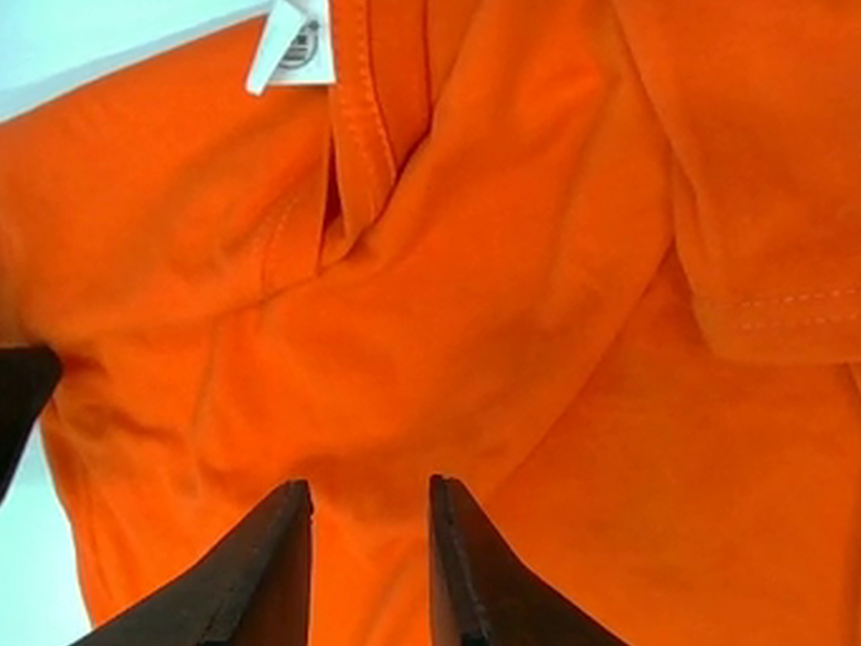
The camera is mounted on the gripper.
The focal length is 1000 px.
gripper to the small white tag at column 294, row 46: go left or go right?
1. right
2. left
2. left
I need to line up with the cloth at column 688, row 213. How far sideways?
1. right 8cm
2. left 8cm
1. right 8cm
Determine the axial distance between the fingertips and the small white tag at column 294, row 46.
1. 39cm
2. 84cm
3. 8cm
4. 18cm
4. 18cm
